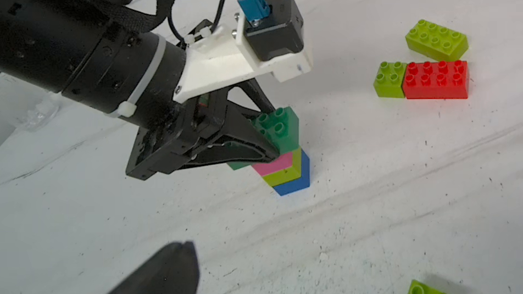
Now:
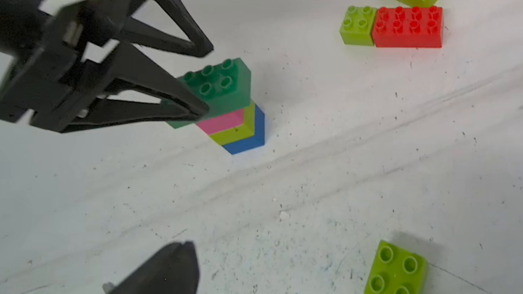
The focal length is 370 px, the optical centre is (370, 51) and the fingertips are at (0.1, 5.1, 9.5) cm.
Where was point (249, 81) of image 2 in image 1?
[297, 127]
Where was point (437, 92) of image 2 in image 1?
[464, 140]
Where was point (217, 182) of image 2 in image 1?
[264, 225]
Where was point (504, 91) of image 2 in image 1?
out of view
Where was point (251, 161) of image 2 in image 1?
[294, 205]
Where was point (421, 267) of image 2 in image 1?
out of view
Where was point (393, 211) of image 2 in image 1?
[424, 253]
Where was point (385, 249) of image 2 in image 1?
[416, 288]
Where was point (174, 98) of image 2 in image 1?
[256, 146]
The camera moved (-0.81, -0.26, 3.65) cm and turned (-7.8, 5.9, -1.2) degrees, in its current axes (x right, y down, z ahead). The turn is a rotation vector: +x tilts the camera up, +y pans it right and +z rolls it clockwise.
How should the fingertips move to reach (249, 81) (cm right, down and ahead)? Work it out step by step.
Same point in image 1: (297, 127)
Lens distortion: small
Corrected for the turn = (297, 127) rotated by (7.8, -5.9, 1.2) degrees = (257, 75)
Disparity in x = 257 - 249 = 8 px, too small to triangulate
Depth ≈ 29.4 cm
Right of the camera ≈ -9.6 cm
Down from the camera ≈ 2.2 cm
Offset = (right, down, depth) - fingertips = (-9.6, 2.2, 29.4) - (0.1, 5.1, 9.5) = (-9.7, -2.9, 19.9) cm
Would the fingertips close on that exact spot? no
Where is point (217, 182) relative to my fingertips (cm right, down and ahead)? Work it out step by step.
Same point in image 1: (264, 225)
Lens distortion: small, but non-square pixels can throw off triangulation
Depth ≈ 31.9 cm
Right of the camera ≈ -13.1 cm
Down from the camera ≈ 10.6 cm
Offset = (right, down, depth) - fingertips = (-13.1, 10.6, 31.9) - (0.1, 5.1, 9.5) = (-13.2, 5.5, 22.4) cm
Would the fingertips close on that exact spot? no
